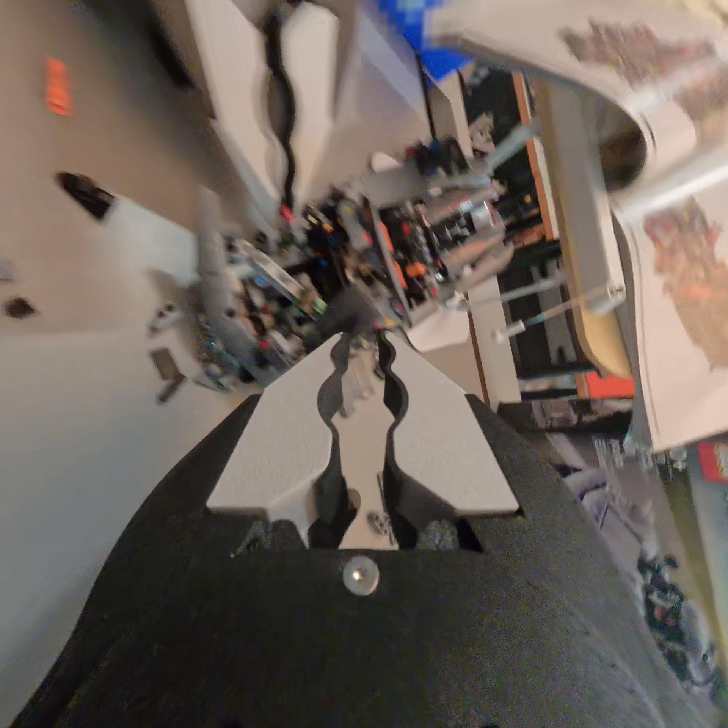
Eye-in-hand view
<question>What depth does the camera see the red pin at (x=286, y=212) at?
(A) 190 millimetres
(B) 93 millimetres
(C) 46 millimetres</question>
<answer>A</answer>
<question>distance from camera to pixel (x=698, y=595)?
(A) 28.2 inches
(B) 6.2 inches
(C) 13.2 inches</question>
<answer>C</answer>
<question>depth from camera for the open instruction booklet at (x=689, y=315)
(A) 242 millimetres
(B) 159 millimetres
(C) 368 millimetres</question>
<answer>A</answer>
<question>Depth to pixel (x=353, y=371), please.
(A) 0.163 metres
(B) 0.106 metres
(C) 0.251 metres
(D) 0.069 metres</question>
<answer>C</answer>
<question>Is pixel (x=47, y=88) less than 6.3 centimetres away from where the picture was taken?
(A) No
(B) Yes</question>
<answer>A</answer>
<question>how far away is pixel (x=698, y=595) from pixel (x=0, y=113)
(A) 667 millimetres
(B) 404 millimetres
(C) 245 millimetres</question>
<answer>A</answer>
